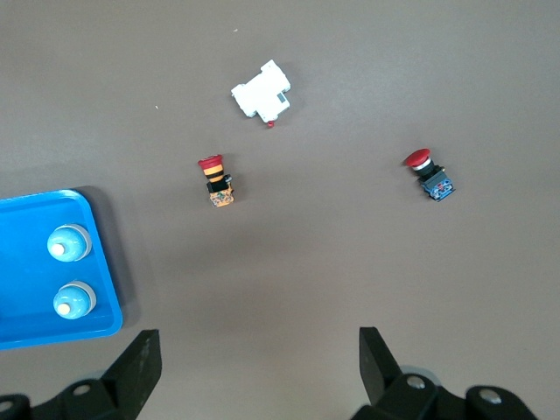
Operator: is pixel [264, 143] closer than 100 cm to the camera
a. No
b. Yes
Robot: b
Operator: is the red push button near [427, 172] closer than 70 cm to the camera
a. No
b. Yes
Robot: b
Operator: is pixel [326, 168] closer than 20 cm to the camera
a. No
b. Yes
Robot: a
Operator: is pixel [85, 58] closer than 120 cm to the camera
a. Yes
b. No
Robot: a
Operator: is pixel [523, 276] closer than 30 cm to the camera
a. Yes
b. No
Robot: b
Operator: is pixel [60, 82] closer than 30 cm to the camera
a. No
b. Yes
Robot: a
